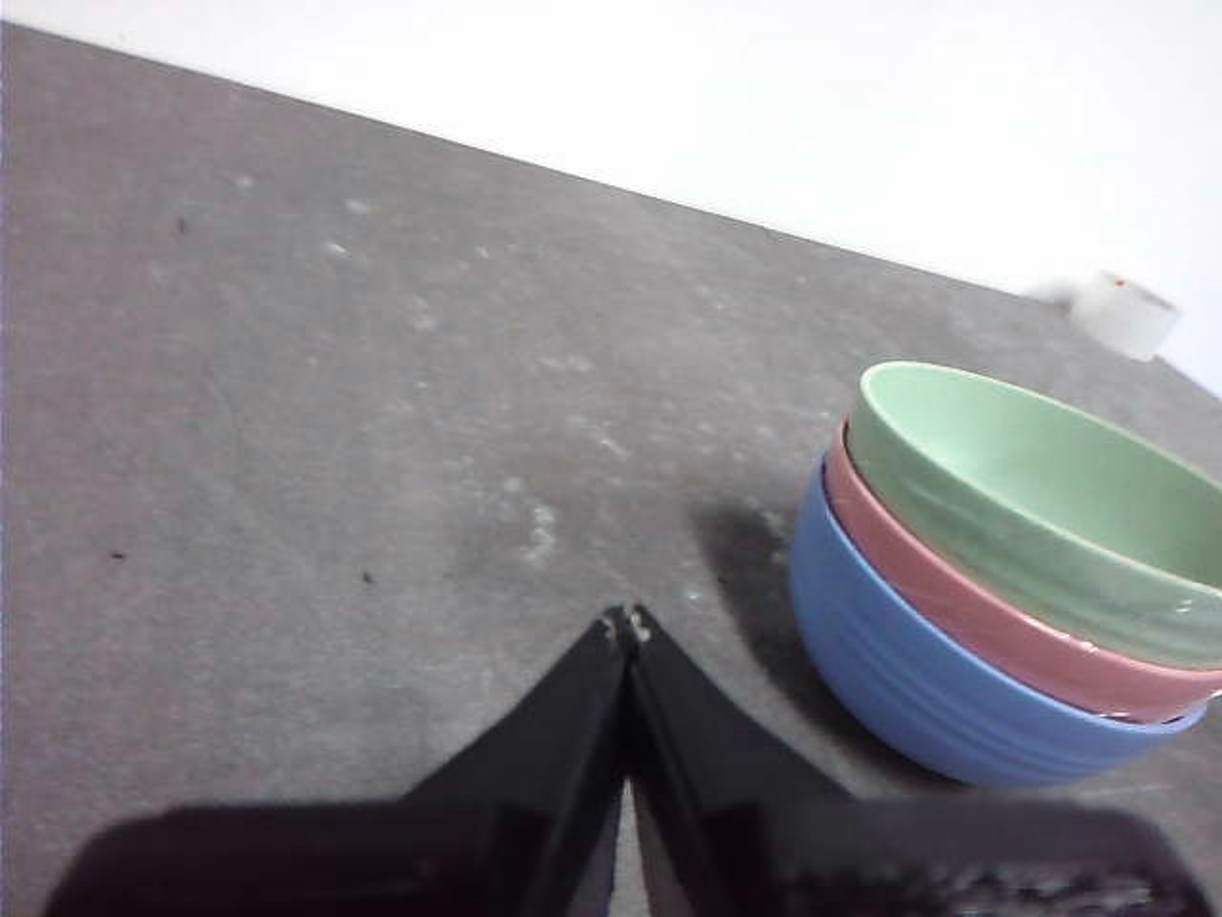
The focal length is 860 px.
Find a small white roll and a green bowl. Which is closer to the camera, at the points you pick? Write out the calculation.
Small white roll: pixel (1127, 312), depth ≈ 99.9 cm
Green bowl: pixel (1041, 488), depth ≈ 36.0 cm
Comparison: 36.0 < 99.9
Closer: green bowl
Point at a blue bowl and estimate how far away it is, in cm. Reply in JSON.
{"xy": [917, 660], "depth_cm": 26.4}
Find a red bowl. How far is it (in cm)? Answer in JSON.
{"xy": [974, 608], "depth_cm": 24.9}
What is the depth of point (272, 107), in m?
0.655
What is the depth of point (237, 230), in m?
0.471
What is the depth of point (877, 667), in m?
0.276
